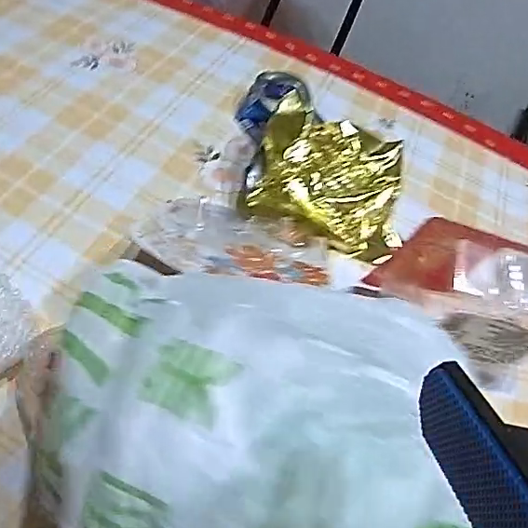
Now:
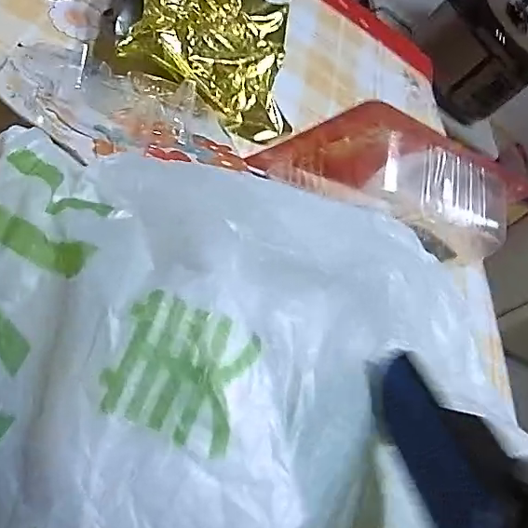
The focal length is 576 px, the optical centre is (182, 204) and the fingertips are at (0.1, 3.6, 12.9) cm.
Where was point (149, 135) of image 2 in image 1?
[253, 262]
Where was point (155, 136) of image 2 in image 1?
[257, 262]
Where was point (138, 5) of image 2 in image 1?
[264, 161]
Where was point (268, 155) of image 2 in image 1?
[379, 273]
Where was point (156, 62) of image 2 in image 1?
[283, 207]
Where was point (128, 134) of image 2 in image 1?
[234, 262]
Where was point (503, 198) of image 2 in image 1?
out of view
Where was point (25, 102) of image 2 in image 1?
[151, 241]
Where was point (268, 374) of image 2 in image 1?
[244, 383]
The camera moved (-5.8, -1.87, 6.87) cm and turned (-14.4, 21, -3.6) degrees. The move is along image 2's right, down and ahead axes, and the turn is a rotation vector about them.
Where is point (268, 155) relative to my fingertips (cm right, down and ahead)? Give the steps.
In image 1: (379, 273)
Lens distortion: too large to triangulate
Estimated depth ≈ 31.1 cm
Right of the camera = (x - centre x) × depth / focal length = (268 - 182) × 31.1 / 576 = 4.6 cm
Down from the camera = (y - centre y) × depth / focal length = (155 - 204) × 31.1 / 576 = -2.6 cm
Offset = (right, down, depth) - fingertips = (4.6, -2.6, 31.1) - (0.1, 3.6, 12.9) = (4.5, -6.2, 18.2) cm
Between the fingers? no
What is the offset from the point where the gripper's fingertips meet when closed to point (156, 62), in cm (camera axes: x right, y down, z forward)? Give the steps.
In image 1: (283, 207)
Lens distortion: small
With the camera's turn undone = (283, 207) rotated by (14.4, -21, 3.6) degrees = (73, 57)
Parallax in x = 73 - 156 = -83 px
Pixels from centre = 73 - 182 = -109 px
Depth = (focal length × move right - pixels from centre × move ahead) / parallax = (576 × (-5.8) - (-109) × 6.87) / (-83) = (-3340.8 - (-748.83)) / (-83) = -2591.97 / (-83) = 31.2 cm
Right of the camera = (x - centre x) × depth / focal length = (156 - 182) × 31.2 / 576 = -1.4 cm
Down from the camera = (y - centre y) × depth / focal length = (62 - 204) × 31.2 / 576 = -7.7 cm
Offset = (right, down, depth) - fingertips = (-1.4, -7.7, 31.2) - (0.1, 3.6, 12.9) = (-1.5, -11.3, 18.3) cm
Between the fingers? no
